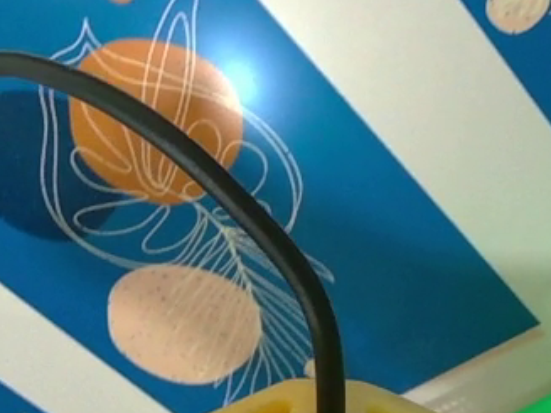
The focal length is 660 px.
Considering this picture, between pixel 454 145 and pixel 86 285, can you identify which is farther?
pixel 86 285

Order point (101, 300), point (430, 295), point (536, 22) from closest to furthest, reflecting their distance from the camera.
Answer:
point (536, 22) → point (430, 295) → point (101, 300)

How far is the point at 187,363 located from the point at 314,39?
1.323 feet

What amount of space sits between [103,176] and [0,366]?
0.307 metres

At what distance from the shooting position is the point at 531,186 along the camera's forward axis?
23.08 inches

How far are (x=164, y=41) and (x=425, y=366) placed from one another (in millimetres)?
440

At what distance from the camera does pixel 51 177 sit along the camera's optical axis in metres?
0.638

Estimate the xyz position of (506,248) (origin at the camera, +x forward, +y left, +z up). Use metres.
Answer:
(0.627, -0.223, -0.041)

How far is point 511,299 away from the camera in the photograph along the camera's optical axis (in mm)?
660

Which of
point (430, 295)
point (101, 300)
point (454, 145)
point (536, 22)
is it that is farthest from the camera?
point (101, 300)

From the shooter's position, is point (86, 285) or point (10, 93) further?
point (86, 285)

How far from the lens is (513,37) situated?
51.4 centimetres

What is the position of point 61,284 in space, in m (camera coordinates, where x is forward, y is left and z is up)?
(0.711, 0.223, -0.080)

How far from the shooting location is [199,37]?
545mm

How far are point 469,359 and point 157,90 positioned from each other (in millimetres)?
432

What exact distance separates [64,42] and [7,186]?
0.545ft

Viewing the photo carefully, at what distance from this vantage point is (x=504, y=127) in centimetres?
55.8

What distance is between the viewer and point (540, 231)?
2.010ft

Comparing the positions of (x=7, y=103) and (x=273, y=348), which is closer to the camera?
(x=7, y=103)

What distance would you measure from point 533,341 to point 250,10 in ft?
1.471

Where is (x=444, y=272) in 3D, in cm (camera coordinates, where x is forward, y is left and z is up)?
(65.0, -16.7, -6.5)

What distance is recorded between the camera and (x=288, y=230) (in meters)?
0.643

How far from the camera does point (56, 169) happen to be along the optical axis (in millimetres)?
633
